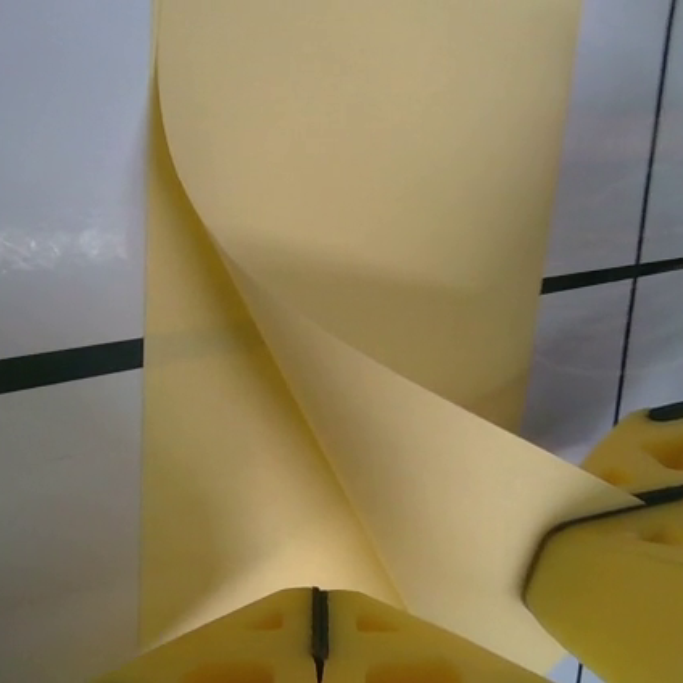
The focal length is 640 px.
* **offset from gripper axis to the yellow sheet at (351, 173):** right 0.5 centimetres and up 5.8 centimetres
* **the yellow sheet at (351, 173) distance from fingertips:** 6.9 centimetres
